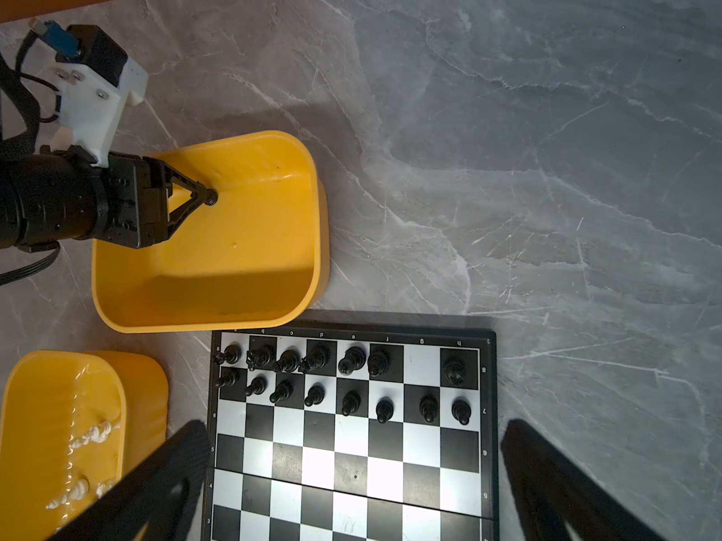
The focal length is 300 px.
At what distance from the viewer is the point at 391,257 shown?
12.02 inches

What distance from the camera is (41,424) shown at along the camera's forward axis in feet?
1.129

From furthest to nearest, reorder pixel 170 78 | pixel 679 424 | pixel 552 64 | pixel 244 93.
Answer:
pixel 170 78 > pixel 244 93 > pixel 552 64 > pixel 679 424

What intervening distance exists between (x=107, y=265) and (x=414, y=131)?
34.2 centimetres

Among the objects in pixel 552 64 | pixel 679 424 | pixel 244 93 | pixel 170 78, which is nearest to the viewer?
pixel 679 424

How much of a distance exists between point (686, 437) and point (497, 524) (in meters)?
0.160

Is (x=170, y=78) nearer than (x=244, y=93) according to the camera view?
No

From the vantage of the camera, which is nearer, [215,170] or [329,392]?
[329,392]

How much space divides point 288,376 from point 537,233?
26.6cm

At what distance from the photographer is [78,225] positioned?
21.5 cm

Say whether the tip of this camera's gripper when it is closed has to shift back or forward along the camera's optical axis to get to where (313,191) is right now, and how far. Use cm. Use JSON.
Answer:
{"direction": "forward", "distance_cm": 16.1}

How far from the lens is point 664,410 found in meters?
0.251

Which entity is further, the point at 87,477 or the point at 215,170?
the point at 87,477

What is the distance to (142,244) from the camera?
24.3cm

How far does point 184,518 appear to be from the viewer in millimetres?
84

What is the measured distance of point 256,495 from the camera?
11.91 inches

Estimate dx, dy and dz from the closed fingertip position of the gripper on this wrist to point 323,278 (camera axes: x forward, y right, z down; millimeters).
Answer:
(182, -31, -41)

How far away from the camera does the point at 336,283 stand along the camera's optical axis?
315 mm

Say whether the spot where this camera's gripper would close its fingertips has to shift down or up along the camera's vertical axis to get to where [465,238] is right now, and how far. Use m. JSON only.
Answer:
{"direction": "up", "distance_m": 0.076}

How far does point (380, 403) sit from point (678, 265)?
27.0cm

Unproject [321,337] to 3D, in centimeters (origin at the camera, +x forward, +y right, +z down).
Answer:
(29.8, -3.9, 6.1)

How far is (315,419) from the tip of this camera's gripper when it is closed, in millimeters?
220

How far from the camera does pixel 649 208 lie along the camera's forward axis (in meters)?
0.262

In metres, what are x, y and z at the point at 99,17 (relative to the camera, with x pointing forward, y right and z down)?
(0.416, -0.374, -0.340)

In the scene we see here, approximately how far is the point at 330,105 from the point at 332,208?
10.9 cm

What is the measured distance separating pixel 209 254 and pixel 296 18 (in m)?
0.277

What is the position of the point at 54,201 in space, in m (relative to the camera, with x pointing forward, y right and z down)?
(0.197, -0.204, -0.043)
